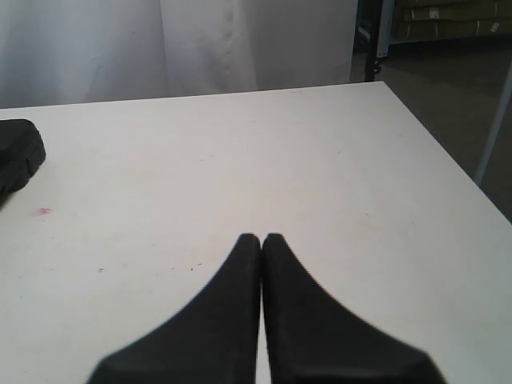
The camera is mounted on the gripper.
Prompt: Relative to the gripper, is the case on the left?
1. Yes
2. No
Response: 1

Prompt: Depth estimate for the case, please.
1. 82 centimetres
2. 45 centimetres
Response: 2

